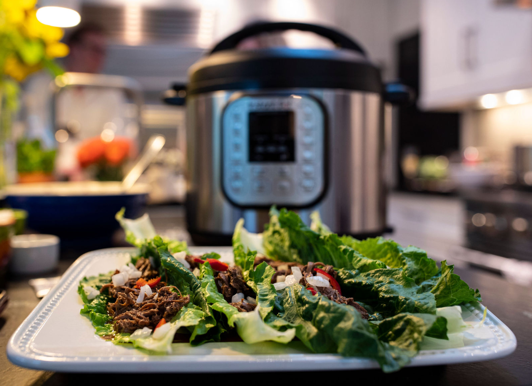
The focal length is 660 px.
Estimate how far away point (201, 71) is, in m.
0.879
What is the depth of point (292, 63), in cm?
83.4
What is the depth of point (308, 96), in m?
0.844
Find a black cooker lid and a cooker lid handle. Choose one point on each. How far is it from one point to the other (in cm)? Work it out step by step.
Black cooker lid: pixel (284, 63), depth: about 83.3 cm
Cooker lid handle: pixel (284, 27), depth: about 87.5 cm
Gap in the image plane: about 5.7 cm
Depth gap = 87.5 - 83.3 = 4.2 cm
Distance = sqrt(gap in the image plane^2 + depth gap^2) = sqrt(5.7^2 + 4.2^2) = 7.1 cm
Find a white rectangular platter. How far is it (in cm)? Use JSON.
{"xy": [96, 354], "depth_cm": 49.0}
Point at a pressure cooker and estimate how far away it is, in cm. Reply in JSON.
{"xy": [286, 135], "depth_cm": 85.1}
